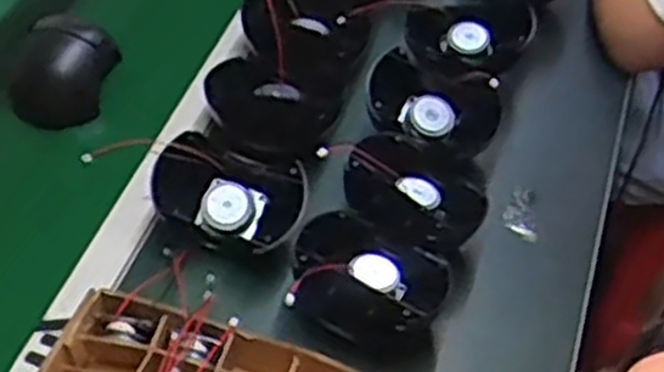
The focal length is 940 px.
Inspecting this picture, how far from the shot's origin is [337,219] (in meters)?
0.804

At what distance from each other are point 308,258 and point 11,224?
12.20 inches

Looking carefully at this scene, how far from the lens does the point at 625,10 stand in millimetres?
987

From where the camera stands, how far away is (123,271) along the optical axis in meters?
0.831

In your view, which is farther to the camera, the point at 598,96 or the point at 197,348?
the point at 598,96

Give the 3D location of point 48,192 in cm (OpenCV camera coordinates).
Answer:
(-26.8, 0.6, 88.7)

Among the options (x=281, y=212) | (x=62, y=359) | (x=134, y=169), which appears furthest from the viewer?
(x=134, y=169)

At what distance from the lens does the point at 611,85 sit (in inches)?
39.62

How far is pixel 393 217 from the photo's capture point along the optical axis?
2.656ft

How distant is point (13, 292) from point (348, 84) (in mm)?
377

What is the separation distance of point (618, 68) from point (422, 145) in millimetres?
280

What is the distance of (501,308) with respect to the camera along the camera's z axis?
0.830 meters

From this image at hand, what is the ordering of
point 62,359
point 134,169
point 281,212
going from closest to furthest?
1. point 62,359
2. point 281,212
3. point 134,169

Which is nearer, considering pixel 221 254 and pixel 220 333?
pixel 220 333

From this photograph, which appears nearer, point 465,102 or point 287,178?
point 287,178

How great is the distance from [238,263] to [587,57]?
1.491 feet

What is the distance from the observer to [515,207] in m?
0.895

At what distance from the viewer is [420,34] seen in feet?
3.177

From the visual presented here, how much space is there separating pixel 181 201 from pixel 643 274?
0.813 metres

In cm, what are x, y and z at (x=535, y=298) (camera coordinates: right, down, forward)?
(18.4, 10.2, 84.1)

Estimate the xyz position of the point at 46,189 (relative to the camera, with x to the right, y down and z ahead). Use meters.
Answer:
(-0.268, 0.003, 0.885)

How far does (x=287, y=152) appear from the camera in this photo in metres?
0.865

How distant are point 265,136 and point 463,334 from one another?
0.834 feet
